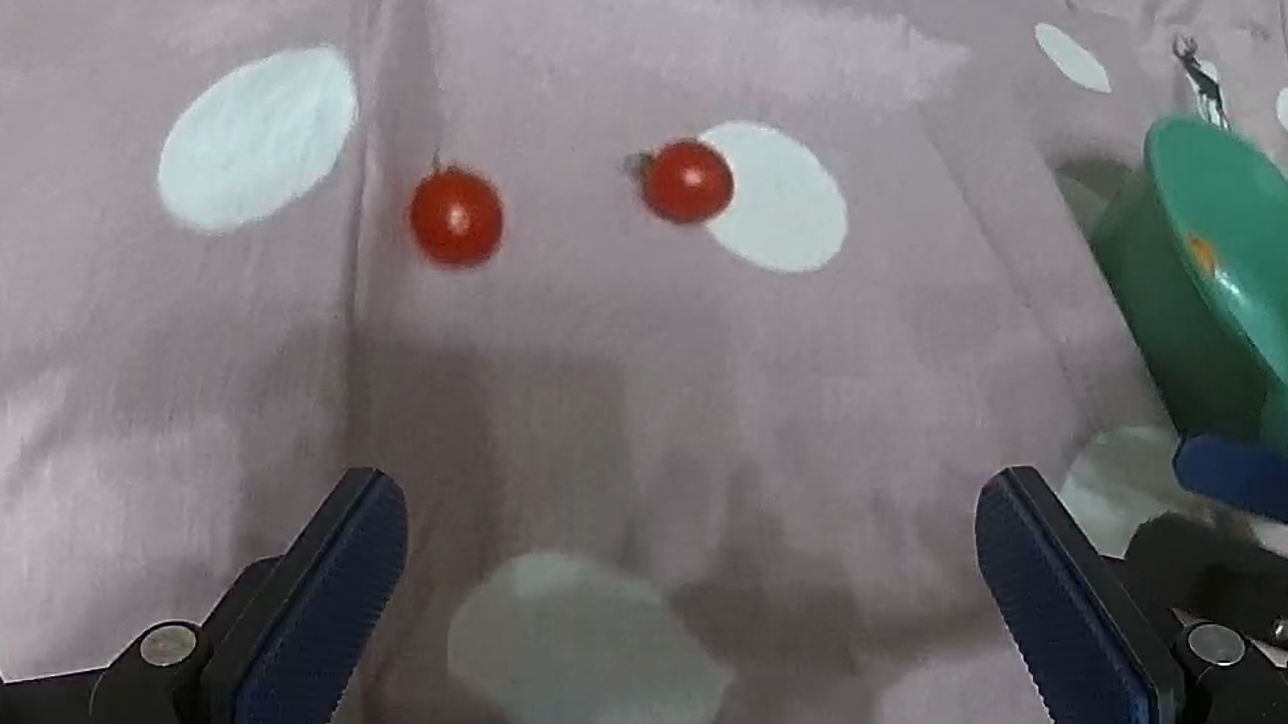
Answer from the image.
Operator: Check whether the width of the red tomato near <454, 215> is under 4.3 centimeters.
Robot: yes
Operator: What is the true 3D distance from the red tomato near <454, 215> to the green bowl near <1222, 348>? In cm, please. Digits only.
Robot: 26.0
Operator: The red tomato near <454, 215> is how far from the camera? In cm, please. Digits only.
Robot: 22.4
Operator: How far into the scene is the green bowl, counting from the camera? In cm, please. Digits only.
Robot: 24.7
